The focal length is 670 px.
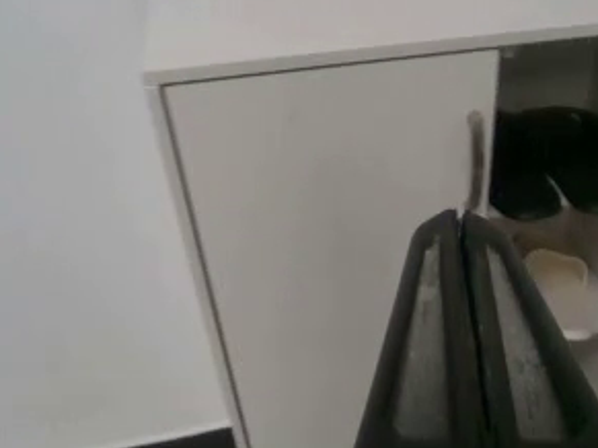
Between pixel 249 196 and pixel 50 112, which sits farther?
pixel 50 112

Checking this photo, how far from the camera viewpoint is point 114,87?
2.263 feet

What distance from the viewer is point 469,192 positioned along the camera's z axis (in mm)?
506

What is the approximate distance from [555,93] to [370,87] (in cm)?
39.9

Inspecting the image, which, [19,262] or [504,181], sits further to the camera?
[19,262]

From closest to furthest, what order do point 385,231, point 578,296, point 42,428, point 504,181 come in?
point 385,231
point 504,181
point 578,296
point 42,428

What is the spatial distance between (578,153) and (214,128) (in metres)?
0.384

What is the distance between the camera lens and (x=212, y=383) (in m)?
0.929

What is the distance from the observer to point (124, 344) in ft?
2.845

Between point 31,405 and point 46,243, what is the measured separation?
252mm

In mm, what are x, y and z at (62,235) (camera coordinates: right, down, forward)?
(-250, 14, 772)

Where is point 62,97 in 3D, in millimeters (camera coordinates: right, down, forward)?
(-221, -119, 691)

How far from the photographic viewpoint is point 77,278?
2.641ft

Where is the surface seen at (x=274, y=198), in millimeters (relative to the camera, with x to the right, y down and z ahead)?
(-16, -17, 480)

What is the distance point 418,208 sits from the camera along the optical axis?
507mm

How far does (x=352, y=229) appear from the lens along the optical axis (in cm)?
50.7

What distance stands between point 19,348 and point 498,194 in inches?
23.26

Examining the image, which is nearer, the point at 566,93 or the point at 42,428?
the point at 566,93

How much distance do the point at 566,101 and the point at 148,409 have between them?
0.670m

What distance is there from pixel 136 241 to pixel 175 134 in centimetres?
36.9

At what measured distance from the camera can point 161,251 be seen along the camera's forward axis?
2.622ft

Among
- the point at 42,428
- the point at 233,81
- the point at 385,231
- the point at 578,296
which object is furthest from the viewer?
the point at 42,428

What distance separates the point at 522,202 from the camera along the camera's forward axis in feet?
1.933
